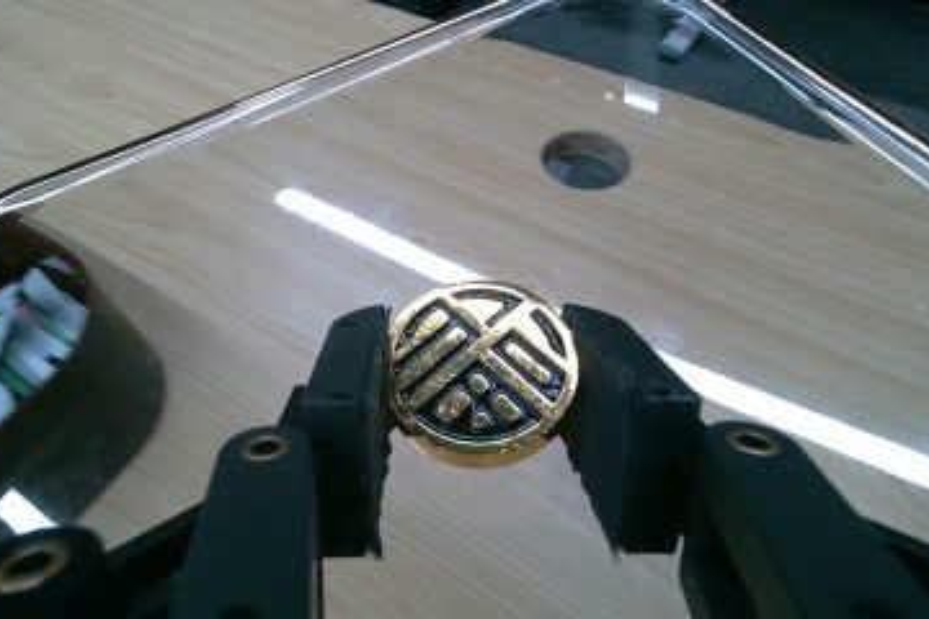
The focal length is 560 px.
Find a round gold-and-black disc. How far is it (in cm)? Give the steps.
Pixel: (481, 349)
Opposite edges: (482, 282), (482, 465)
Span in pixels = 465 - 282 = 183 px
Real span ~ 3.1 cm
Distance = focal length * real span / span in pixels = 560 * 3.1 / 183 = 9.5 cm
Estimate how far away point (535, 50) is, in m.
0.41
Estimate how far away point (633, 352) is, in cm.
8.3
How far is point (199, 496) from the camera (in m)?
0.22
